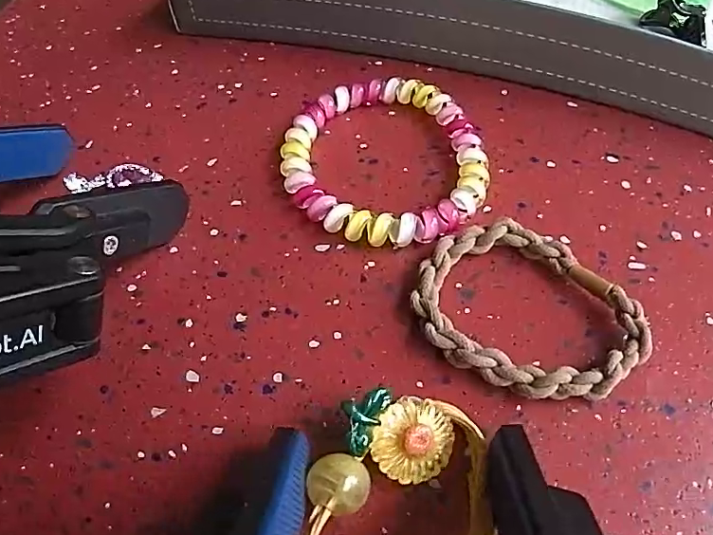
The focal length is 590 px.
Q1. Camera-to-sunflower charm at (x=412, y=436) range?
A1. About 123 mm.

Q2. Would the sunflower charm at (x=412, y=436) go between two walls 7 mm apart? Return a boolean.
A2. False

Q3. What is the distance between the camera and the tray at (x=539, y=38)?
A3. About 181 mm.

